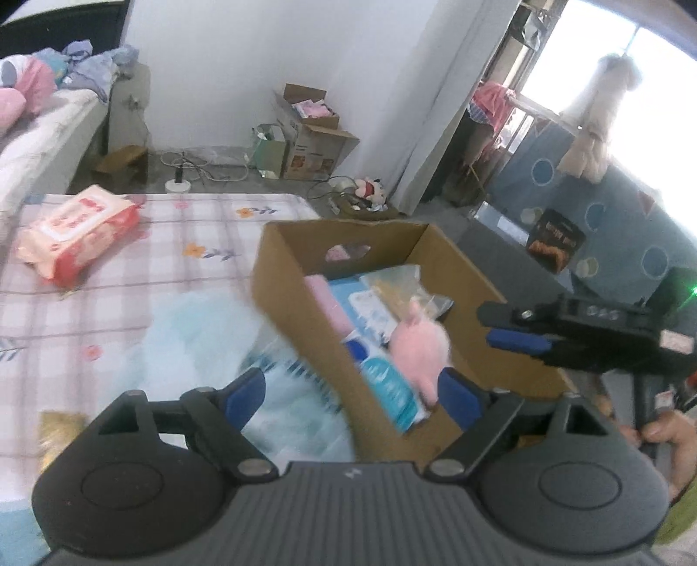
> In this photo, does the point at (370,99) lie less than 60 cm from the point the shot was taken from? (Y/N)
N
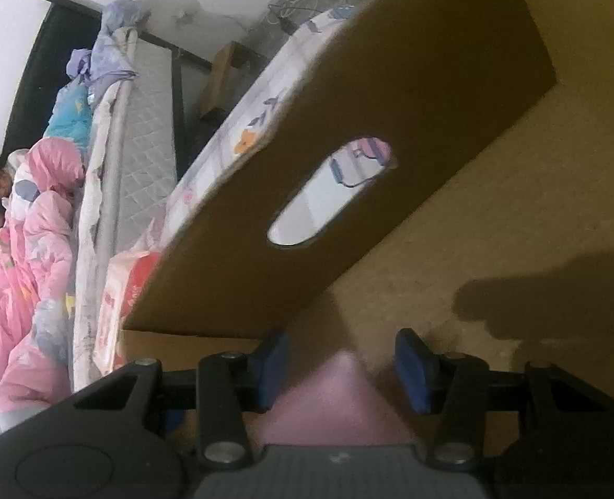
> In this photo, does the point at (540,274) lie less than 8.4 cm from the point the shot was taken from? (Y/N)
N
